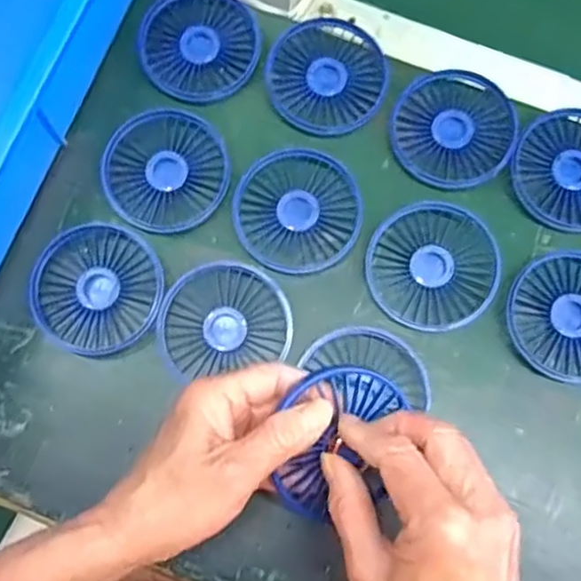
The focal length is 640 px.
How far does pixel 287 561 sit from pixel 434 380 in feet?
0.498

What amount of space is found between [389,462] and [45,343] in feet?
0.816

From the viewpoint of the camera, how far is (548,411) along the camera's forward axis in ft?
1.386

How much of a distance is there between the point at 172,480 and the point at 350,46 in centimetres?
33.4

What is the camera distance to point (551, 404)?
423 mm

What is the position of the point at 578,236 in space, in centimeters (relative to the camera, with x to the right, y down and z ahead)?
(20.3, -3.8, 45.0)

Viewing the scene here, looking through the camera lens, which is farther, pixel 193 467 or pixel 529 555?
pixel 529 555

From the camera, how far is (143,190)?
447 mm

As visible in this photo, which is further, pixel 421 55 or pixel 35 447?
pixel 421 55

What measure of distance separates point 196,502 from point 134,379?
13.4 cm

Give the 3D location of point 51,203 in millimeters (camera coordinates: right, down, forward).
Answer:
(-171, -62, 453)

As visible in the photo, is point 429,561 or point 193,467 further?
point 193,467

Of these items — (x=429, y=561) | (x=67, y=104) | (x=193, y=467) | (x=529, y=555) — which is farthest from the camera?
(x=67, y=104)

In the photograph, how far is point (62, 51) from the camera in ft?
1.313

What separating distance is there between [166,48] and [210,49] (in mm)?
32

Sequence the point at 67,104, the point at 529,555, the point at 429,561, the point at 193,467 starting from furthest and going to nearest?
1. the point at 67,104
2. the point at 529,555
3. the point at 193,467
4. the point at 429,561

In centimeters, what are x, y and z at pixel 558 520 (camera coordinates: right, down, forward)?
(17.2, 14.7, 40.7)

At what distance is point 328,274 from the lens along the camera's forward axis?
0.442 m

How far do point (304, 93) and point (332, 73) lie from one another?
26mm

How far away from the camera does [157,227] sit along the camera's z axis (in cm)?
44.5

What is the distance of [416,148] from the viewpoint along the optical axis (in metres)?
0.459

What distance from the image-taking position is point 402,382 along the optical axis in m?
0.430

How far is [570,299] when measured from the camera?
431 millimetres
